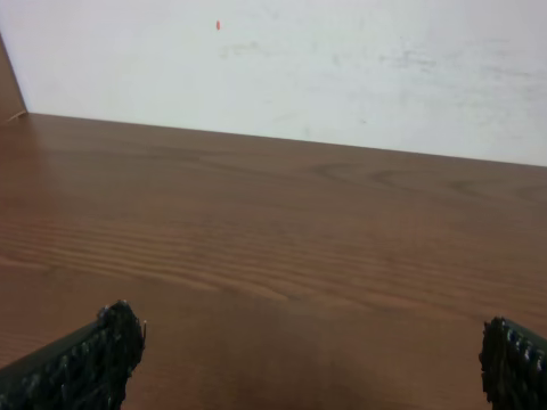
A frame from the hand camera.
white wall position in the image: (343, 68)
